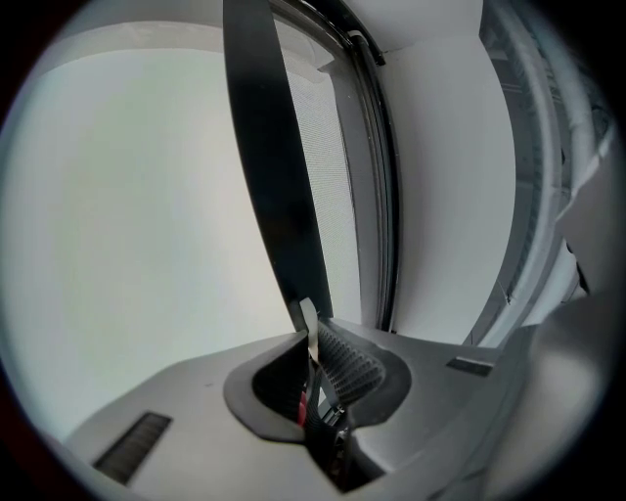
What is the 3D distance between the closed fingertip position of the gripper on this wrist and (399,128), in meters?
0.410

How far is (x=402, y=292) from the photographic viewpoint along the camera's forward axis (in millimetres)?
410

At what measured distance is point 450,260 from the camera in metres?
0.289

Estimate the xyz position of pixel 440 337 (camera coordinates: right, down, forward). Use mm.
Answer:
(421, 289, 354)

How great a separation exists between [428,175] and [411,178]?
0.135 ft

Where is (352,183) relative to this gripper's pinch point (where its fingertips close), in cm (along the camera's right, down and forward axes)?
(7.9, -20.1, 19.6)

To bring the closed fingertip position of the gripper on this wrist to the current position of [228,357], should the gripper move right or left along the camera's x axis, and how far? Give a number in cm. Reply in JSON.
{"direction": "left", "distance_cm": 4.7}

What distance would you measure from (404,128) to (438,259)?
1.074ft

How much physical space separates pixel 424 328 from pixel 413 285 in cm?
17.6

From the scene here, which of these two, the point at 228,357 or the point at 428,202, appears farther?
the point at 428,202

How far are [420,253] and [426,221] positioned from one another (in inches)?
3.45

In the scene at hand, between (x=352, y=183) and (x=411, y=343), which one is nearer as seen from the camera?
(x=411, y=343)

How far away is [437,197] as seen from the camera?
10.42 inches

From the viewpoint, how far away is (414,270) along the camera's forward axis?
363mm

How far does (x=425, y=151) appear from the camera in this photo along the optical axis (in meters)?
0.241

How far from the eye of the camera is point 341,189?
0.987ft

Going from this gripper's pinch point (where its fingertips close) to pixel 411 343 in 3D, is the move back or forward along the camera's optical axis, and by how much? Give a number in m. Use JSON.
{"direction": "back", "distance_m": 0.056}

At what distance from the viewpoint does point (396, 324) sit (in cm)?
46.1

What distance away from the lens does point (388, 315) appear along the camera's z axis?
44.9 cm

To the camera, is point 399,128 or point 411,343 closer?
point 411,343

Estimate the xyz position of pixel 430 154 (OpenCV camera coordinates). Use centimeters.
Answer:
(25.6, -20.9, 23.7)

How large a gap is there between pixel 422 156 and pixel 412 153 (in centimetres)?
2.3

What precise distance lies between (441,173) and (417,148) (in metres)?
0.078

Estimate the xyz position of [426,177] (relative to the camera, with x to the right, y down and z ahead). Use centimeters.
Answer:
(25.6, -16.3, 26.4)

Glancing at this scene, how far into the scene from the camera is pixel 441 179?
0.801 feet
